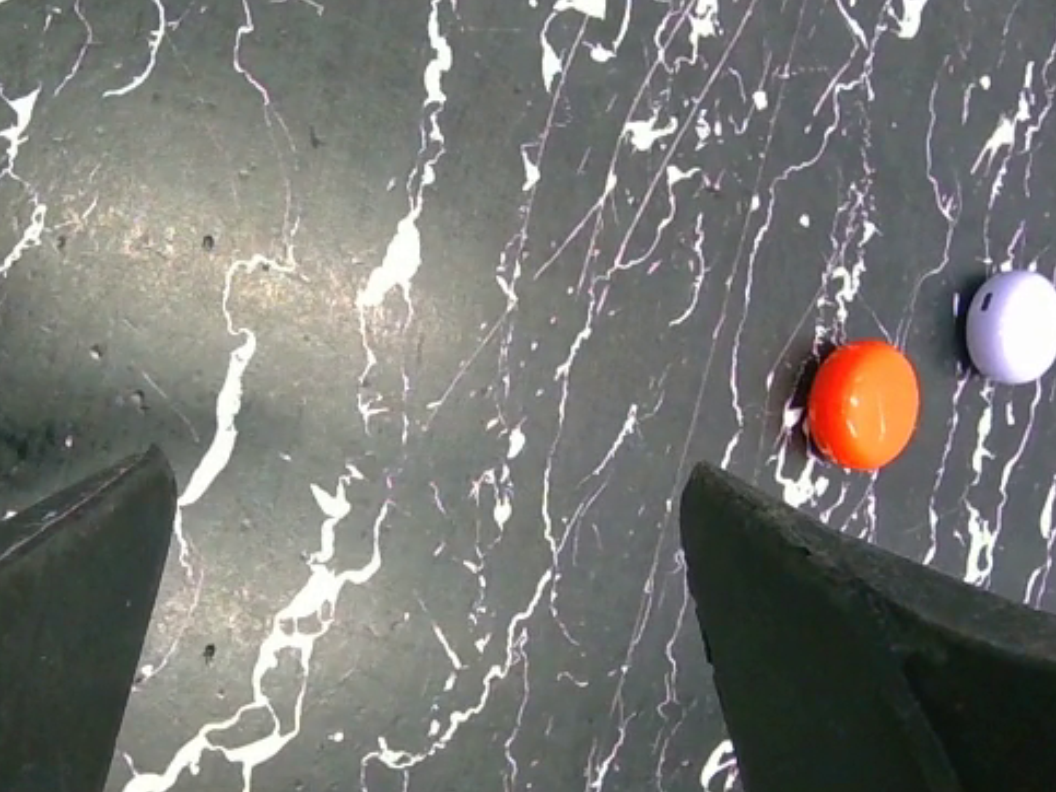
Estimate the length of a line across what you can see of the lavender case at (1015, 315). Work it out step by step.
True size ≈ 4.8 cm
Edge pixels: (1015, 272), (1015, 383)
Size in the image = 383 − 272 = 111 px
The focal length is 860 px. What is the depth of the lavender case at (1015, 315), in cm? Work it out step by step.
Distance = focal length × true size / size in the image = 860 × 4.8 / 111 = 37.2 cm
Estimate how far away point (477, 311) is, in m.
0.258
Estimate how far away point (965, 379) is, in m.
0.374
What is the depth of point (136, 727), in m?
0.223
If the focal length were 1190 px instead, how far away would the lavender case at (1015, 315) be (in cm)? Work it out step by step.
Distance = focal length × true size / size in the image = 1190 × 4.8 / 111 = 51.5 cm
